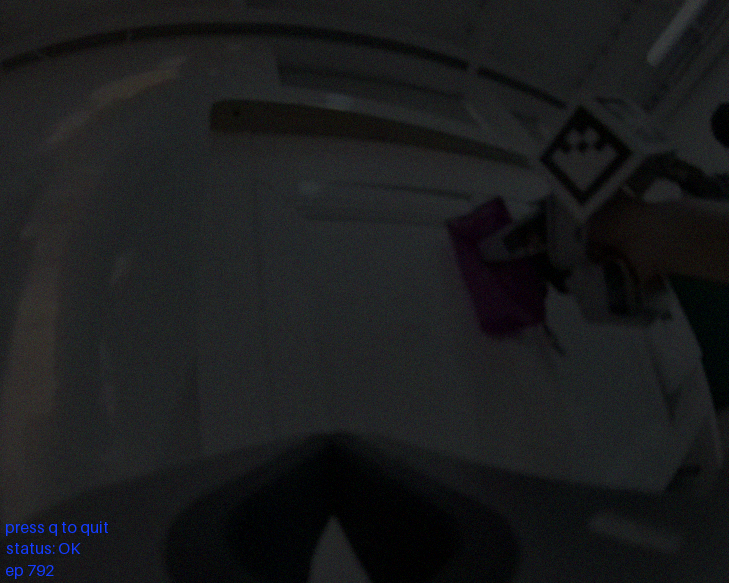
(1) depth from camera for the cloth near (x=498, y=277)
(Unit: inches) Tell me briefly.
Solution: About 11.8 in from the camera.
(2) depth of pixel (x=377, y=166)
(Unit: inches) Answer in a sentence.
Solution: I'd estimate 14.1 in.
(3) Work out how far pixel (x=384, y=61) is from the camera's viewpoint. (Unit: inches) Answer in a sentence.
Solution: The camera is 73.2 in from pixel (x=384, y=61).
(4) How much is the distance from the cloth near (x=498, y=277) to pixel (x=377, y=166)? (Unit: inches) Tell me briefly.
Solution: Estimated: 7.8 in.
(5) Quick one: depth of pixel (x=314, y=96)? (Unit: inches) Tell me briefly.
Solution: Roughly 13.2 in from the viewpoint.
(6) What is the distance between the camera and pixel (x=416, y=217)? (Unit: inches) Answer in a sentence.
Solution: I'd say 13.3 in.
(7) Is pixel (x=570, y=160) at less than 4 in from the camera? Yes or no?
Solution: No
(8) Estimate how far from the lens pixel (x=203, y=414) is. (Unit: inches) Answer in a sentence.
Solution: I'd estimate 6.9 in.
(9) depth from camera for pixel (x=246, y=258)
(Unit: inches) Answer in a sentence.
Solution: Pixel (x=246, y=258) sits about 9.5 in away.
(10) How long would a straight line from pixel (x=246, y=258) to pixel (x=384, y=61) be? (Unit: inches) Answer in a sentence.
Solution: I get 92.3 in.
